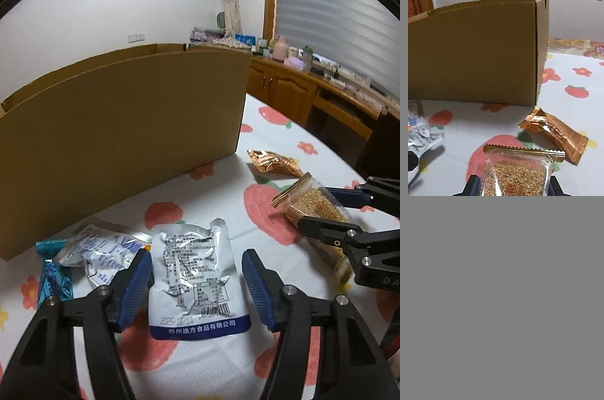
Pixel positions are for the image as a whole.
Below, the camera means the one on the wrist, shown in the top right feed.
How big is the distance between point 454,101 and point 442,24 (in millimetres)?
112

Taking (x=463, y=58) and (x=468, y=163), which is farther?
(x=463, y=58)

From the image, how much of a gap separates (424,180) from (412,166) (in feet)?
0.080

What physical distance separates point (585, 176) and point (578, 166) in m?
0.013

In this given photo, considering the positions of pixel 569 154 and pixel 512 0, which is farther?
pixel 512 0

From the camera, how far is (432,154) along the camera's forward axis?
0.164 meters

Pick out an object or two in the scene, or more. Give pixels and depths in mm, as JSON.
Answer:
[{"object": "copper foil wrapper", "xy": [553, 131], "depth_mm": 155}]

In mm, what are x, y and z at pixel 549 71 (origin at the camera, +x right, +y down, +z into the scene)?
(74, -47, 288)

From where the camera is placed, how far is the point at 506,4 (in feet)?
0.469

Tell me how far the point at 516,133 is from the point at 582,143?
0.068 meters

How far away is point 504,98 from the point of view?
21.5 centimetres

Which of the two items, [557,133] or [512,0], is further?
[512,0]

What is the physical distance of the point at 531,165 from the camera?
0.114 metres

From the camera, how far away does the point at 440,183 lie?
135 millimetres

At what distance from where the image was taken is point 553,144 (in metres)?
0.159

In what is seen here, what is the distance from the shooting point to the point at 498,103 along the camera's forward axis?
223 millimetres

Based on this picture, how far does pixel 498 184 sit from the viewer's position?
0.106 m

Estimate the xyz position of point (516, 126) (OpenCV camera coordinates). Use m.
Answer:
(0.012, 0.031, 0.186)
